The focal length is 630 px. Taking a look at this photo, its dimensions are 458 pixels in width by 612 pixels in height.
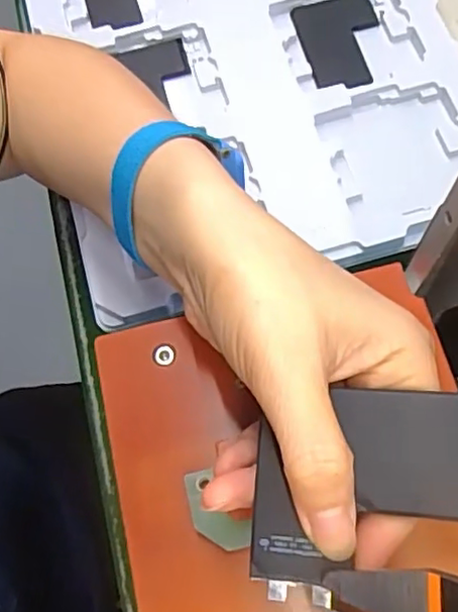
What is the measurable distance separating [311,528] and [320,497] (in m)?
0.012

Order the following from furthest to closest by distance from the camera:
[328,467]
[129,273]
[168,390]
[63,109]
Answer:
[129,273]
[63,109]
[168,390]
[328,467]

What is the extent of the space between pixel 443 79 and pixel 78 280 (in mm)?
273

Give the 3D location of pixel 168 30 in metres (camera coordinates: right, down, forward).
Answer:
(-0.042, -0.195, 0.444)

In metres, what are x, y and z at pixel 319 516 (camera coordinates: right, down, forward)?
(0.026, 0.060, 0.179)

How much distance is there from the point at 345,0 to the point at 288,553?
40.5 cm

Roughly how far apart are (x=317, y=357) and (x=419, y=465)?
0.045 meters

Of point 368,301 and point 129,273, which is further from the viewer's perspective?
point 129,273

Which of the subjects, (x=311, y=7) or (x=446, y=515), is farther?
(x=311, y=7)

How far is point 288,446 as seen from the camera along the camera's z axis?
0.585 feet

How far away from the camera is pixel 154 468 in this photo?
24.5cm

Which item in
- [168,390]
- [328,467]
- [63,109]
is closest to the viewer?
[328,467]

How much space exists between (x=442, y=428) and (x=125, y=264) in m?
0.236

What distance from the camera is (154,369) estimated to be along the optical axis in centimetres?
26.4

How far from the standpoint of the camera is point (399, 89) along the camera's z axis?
41.9 cm

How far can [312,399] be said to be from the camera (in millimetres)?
181

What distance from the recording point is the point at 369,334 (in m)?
0.197

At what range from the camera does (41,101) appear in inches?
13.05

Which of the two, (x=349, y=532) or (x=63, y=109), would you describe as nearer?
(x=349, y=532)

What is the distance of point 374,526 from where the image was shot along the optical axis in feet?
0.627

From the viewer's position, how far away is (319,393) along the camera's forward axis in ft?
0.598

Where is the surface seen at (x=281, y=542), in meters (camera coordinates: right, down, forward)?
(0.016, 0.071, 0.189)

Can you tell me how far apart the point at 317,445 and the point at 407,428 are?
0.035 meters
